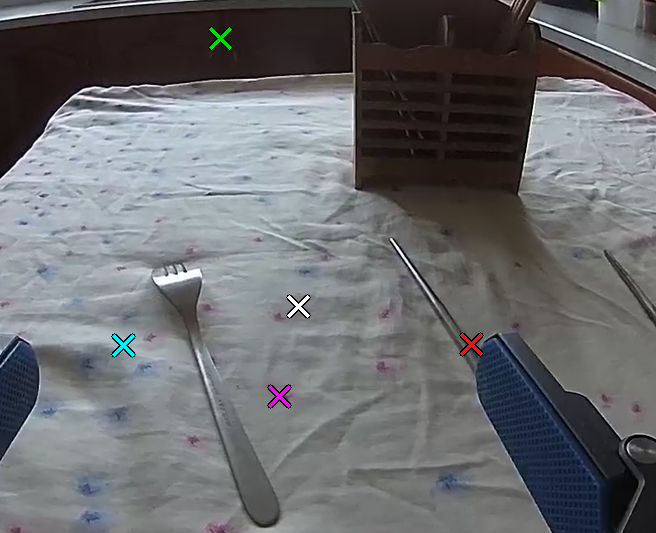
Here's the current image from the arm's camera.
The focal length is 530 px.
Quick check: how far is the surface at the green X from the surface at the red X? 127.1 cm
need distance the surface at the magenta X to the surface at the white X 6.8 cm
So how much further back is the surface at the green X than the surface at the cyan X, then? 105.0 cm
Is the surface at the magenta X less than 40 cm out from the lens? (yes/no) yes
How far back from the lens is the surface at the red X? 27.4 cm
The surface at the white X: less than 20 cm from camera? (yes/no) no
